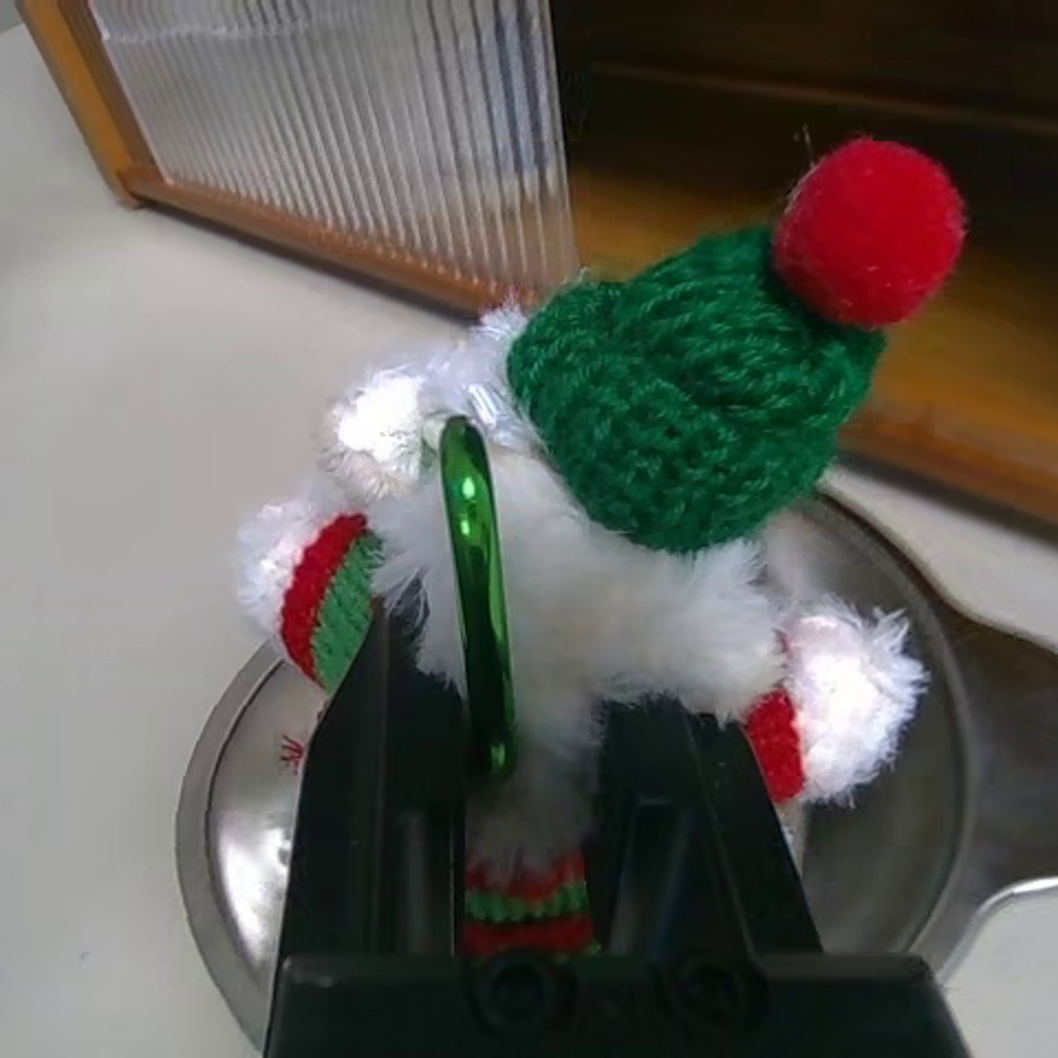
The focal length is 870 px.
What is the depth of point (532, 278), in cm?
27.8
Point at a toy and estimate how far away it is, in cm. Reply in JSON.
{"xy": [653, 413], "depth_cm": 7.3}
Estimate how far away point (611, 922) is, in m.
0.076
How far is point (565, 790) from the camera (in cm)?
8.3
